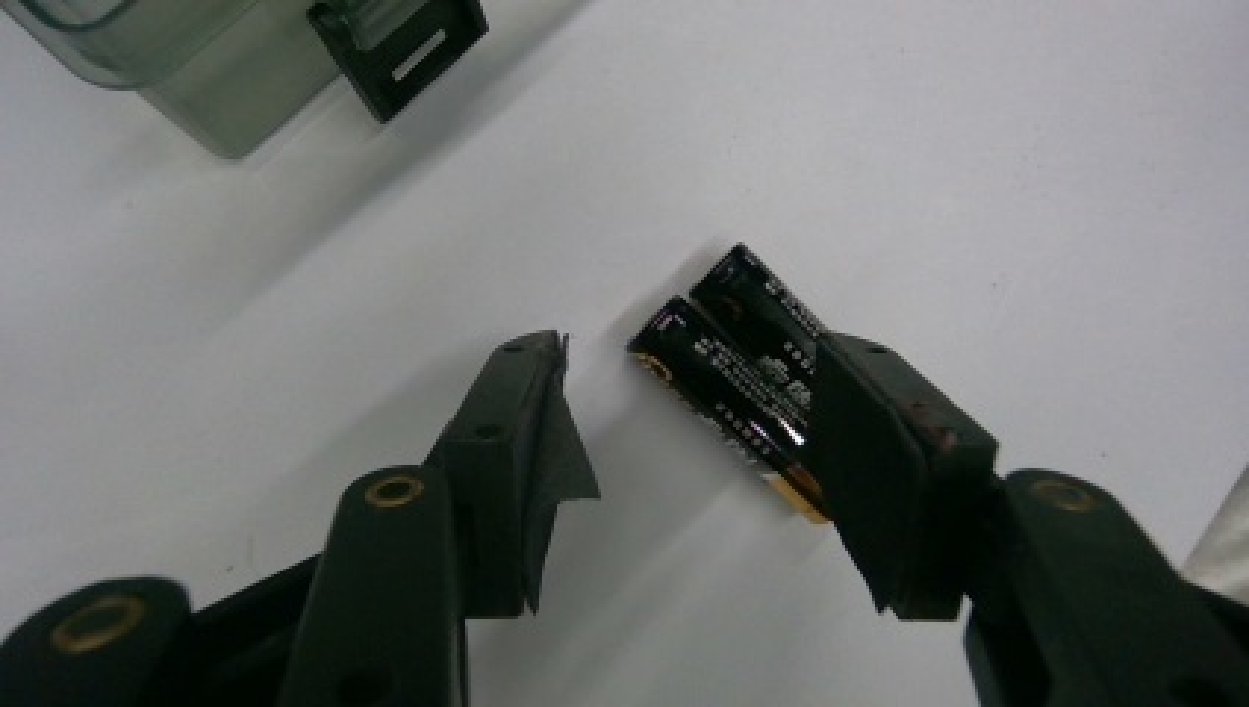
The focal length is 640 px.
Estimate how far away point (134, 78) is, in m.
0.081
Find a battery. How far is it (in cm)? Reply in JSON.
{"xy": [678, 346], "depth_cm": 11.3}
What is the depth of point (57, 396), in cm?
10.6
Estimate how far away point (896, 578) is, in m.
0.074
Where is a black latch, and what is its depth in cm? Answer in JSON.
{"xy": [396, 39], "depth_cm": 10.2}
